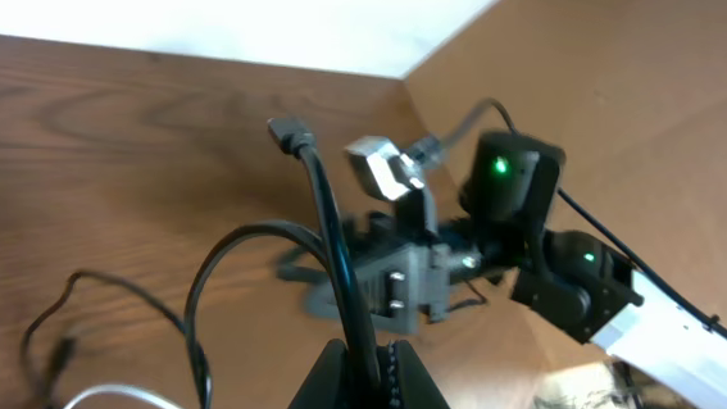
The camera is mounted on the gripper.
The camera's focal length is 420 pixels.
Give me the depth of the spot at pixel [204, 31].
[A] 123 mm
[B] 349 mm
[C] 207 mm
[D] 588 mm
[D]
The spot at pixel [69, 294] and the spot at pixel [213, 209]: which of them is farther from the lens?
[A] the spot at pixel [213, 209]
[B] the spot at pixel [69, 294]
[A]
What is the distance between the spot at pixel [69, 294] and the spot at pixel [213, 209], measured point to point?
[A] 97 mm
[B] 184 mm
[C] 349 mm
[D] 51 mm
[B]
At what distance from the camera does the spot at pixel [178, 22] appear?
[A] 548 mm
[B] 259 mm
[A]
